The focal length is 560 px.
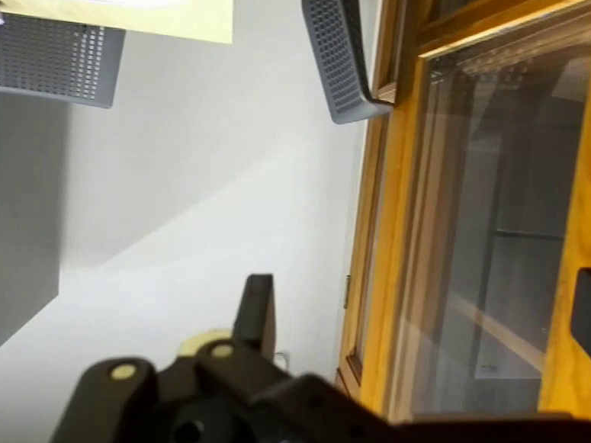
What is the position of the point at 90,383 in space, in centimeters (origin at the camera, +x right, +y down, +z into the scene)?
(-3.8, 3.0, 10.6)

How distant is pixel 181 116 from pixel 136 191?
40.1cm

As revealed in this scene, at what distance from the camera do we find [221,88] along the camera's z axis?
8.489ft

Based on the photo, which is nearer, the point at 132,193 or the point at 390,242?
the point at 390,242

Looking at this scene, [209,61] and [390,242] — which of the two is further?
[209,61]

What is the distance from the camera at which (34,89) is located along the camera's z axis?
1.39 m

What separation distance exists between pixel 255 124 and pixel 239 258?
2.120 feet

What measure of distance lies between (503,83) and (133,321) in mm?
2450

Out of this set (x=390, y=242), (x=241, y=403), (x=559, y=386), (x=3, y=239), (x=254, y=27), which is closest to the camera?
(x=241, y=403)

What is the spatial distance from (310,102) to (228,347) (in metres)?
2.58

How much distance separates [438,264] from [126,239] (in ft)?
7.18

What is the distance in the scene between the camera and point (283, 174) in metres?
2.68

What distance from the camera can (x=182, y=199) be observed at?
264.2 cm

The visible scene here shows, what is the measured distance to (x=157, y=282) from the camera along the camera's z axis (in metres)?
2.70

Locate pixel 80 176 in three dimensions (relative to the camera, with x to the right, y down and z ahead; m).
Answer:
(-0.966, -0.201, 2.570)

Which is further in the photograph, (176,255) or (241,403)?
(176,255)

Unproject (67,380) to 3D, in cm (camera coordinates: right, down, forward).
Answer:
(-110.4, 77.2, 274.3)

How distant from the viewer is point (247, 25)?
2.56 m

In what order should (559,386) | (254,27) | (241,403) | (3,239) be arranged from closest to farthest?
(241,403), (559,386), (3,239), (254,27)

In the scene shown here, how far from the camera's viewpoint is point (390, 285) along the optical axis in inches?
28.57

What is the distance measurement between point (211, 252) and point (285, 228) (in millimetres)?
374

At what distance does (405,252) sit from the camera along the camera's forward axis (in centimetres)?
72.1

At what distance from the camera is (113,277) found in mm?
2669
